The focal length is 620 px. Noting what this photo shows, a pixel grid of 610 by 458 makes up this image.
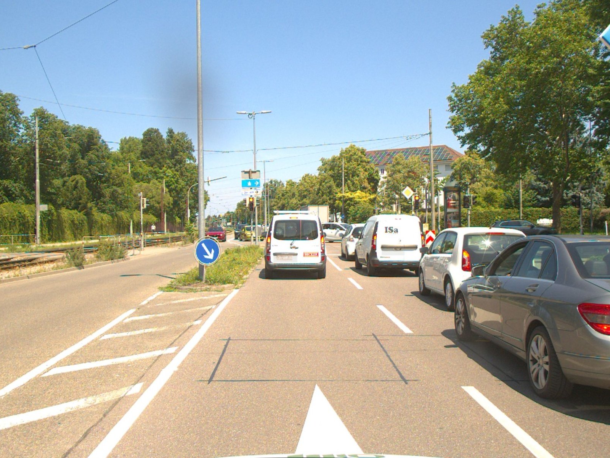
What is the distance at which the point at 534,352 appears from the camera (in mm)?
5906

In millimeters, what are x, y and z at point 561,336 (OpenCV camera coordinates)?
(2177, 869, 5242)

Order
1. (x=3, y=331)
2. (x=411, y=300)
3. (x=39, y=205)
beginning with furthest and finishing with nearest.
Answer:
(x=39, y=205) → (x=411, y=300) → (x=3, y=331)

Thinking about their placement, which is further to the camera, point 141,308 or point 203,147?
point 203,147

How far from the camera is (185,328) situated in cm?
917

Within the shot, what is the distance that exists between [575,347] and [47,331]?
726cm

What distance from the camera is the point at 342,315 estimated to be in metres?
10.4

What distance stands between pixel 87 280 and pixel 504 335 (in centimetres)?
1443

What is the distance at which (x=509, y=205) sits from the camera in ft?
229

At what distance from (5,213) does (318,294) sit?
136 feet

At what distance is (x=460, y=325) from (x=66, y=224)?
195 feet

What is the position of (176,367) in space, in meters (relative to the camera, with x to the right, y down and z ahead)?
(-1.37, 1.40, 6.55)

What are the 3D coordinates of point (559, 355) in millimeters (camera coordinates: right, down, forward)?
(2205, 1046, 5345)

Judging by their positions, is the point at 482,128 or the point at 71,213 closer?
the point at 482,128

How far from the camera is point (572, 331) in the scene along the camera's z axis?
518 centimetres

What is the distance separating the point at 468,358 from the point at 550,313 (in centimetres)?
172

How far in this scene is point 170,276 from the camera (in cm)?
1869

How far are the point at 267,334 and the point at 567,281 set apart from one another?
4286 mm

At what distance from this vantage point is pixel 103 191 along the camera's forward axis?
79793 millimetres

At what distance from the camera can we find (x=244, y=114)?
41.2m

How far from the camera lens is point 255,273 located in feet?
62.1

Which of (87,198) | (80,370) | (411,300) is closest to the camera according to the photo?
(80,370)

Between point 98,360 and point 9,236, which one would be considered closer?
point 98,360
